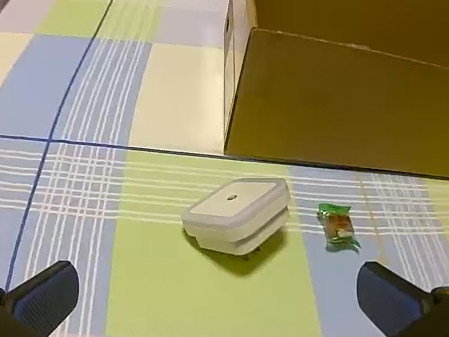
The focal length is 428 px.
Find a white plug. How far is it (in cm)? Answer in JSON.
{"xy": [236, 216], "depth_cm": 27.3}
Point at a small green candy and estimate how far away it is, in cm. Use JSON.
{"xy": [337, 226], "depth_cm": 33.6}
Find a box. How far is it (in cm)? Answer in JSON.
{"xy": [374, 106], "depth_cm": 33.9}
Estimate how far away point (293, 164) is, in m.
0.394
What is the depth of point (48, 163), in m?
0.348
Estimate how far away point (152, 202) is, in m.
0.339
